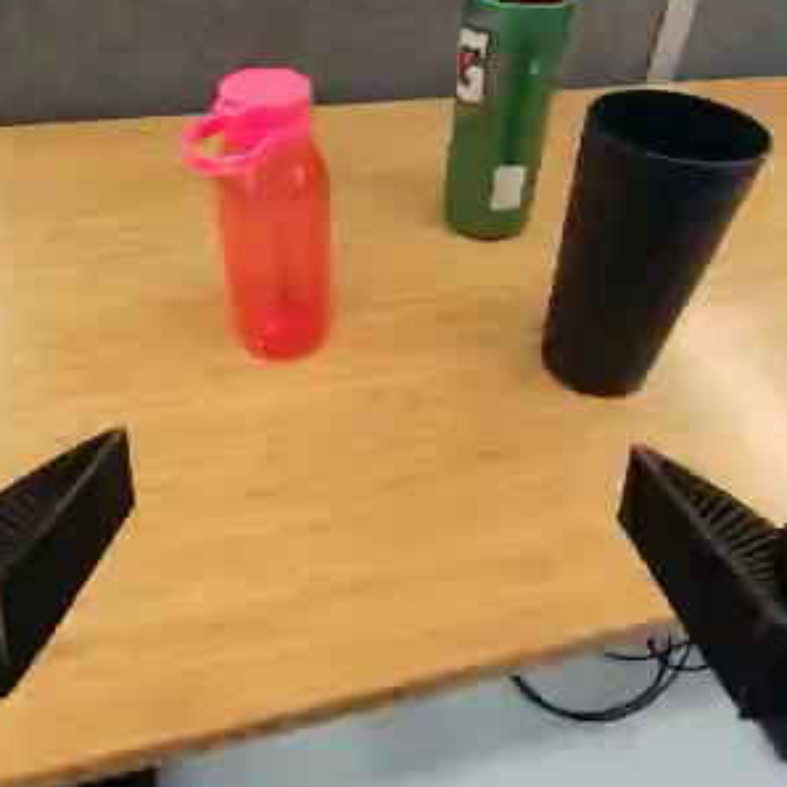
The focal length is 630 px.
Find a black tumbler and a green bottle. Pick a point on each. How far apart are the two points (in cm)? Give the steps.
Black tumbler: at (640, 246), depth ≈ 32.0 cm
Green bottle: at (511, 99), depth ≈ 44.7 cm
Offset across the image ≈ 12.5 cm
Depth offset = 44.7 - 32.0 = 12.7 cm
Straight-line distance = √(offset across the image² + depth offset²) = √(12.5² + 12.7²) = 17.8 cm
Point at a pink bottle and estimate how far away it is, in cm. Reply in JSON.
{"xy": [270, 241], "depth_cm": 36.4}
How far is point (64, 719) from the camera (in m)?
0.255
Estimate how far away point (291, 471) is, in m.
0.351
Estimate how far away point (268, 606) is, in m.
0.294
